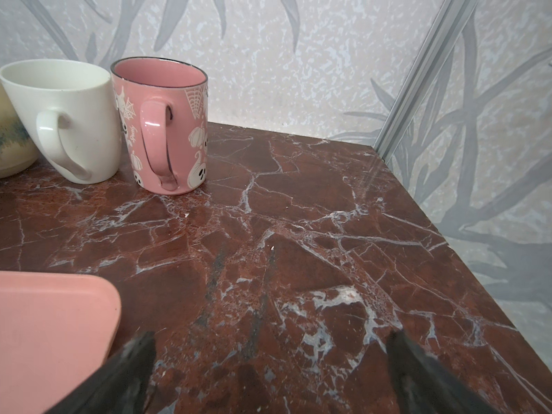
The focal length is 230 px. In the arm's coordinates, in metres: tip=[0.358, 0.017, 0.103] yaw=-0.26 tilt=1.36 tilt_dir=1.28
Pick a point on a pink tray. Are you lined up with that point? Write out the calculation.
Pink tray: pixel (32, 326)
Where the gripper would land if lowered straight down: (246, 408)
Error right in the image ~ -0.151 m
Error up in the image ~ 0.032 m
Image right, in the arm's axes = (cos(yaw), sin(yaw)) = (cos(-0.26), sin(-0.26)) = (0.966, -0.257)
Image up, in the arm's axes = (-sin(yaw), cos(yaw)) = (0.257, 0.966)
Move = error right * image right + error up * image up = -0.151 * (0.966, -0.257) + 0.032 * (0.257, 0.966) = (-0.138, 0.070) m
New position = tip + move = (0.358, 0.017) + (-0.138, 0.070) = (0.220, 0.087) m
Distance to move = sqrt((-0.138)**2 + 0.070**2) = 0.155 m
Lined up (within 0.02 m)? 0.155 >= 0.02, so no
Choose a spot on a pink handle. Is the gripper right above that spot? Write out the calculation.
Pink handle: pixel (156, 117)
Where the gripper would land if lowered straight down: (246, 408)
Error right in the image ~ -0.097 m
Error up in the image ~ 0.143 m
Image right, in the arm's axes = (cos(yaw), sin(yaw)) = (cos(-0.26), sin(-0.26)) = (0.966, -0.257)
Image up, in the arm's axes = (-sin(yaw), cos(yaw)) = (0.257, 0.966)
Move = error right * image right + error up * image up = -0.097 * (0.966, -0.257) + 0.143 * (0.257, 0.966) = (-0.057, 0.163) m
New position = tip + move = (0.358, 0.017) + (-0.057, 0.163) = (0.301, 0.180) m
Distance to move = sqrt((-0.057)**2 + 0.163**2) = 0.173 m
Lined up (within 0.02 m)? 0.173 >= 0.02, so no
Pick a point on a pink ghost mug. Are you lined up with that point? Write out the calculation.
Pink ghost mug: pixel (160, 88)
Where the gripper would land if lowered straight down: (246, 408)
Error right in the image ~ -0.103 m
Error up in the image ~ 0.171 m
Image right, in the arm's axes = (cos(yaw), sin(yaw)) = (cos(-0.26), sin(-0.26)) = (0.966, -0.257)
Image up, in the arm's axes = (-sin(yaw), cos(yaw)) = (0.257, 0.966)
Move = error right * image right + error up * image up = -0.103 * (0.966, -0.257) + 0.171 * (0.257, 0.966) = (-0.056, 0.192) m
New position = tip + move = (0.358, 0.017) + (-0.056, 0.192) = (0.302, 0.209) m
Distance to move = sqrt((-0.056)**2 + 0.192**2) = 0.200 m
Lined up (within 0.02 m)? 0.200 >= 0.02, so no
